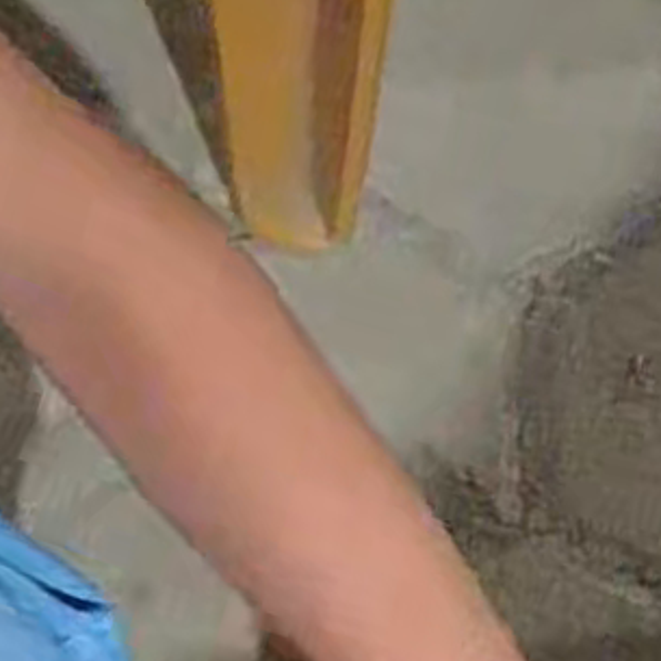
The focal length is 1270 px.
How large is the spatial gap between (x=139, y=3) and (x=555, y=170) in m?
0.290

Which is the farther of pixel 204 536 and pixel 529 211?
pixel 529 211

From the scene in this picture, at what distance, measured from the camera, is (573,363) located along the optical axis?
25.59 inches

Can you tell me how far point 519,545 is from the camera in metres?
0.619

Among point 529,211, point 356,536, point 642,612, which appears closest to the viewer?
point 356,536

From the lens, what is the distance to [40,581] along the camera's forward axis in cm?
39.8

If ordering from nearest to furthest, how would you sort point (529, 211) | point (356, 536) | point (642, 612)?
point (356, 536) < point (642, 612) < point (529, 211)

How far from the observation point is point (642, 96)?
0.695 meters

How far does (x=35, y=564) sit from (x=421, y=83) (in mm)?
398

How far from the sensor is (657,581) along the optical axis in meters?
0.617

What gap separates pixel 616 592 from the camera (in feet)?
2.024

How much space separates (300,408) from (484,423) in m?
0.294

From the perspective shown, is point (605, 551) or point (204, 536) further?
point (605, 551)

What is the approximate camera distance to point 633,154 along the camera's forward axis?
26.86 inches

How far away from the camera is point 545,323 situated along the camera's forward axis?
658mm

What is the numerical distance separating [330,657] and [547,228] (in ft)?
1.152

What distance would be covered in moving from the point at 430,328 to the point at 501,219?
73mm

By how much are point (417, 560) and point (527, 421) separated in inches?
11.28

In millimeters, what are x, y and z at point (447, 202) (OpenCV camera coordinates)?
(63, -69, 677)

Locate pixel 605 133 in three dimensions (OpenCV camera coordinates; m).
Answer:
(0.152, -0.109, 0.689)

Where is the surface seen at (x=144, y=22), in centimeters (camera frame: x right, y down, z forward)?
(-11.8, -19.5, 79.7)

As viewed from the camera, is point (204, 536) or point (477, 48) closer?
point (204, 536)

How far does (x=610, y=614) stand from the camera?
61.6 cm
